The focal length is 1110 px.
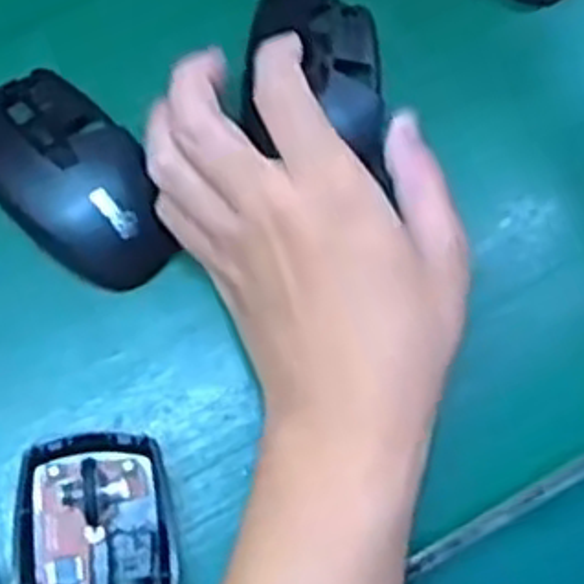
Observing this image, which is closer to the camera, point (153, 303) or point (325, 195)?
point (325, 195)

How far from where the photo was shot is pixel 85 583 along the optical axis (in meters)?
0.422

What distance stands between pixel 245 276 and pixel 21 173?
0.101 m

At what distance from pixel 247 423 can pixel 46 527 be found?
8.7 centimetres

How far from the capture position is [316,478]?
392mm

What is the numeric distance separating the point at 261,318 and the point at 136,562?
10.6cm

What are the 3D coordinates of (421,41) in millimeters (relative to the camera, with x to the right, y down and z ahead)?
(65, -126, 553)

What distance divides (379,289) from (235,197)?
0.202 feet

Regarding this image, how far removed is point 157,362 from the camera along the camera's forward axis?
452 mm

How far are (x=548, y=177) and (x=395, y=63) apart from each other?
95mm

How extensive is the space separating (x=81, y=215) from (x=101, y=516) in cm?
11.6

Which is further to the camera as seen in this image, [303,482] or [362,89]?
[362,89]

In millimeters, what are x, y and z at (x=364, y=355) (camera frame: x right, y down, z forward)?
(25, 22, 397)

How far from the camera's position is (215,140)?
1.308ft

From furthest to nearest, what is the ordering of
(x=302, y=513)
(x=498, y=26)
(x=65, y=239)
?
(x=498, y=26) > (x=65, y=239) > (x=302, y=513)

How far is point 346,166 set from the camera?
399mm

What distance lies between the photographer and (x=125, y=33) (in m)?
0.552

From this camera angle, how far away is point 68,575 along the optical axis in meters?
0.422

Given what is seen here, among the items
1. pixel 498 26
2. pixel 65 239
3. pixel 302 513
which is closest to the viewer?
pixel 302 513

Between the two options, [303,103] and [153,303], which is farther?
[153,303]

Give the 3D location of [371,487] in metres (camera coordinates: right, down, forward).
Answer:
(0.027, 0.067, 0.393)

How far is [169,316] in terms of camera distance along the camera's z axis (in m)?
0.463

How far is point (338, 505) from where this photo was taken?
0.388 metres
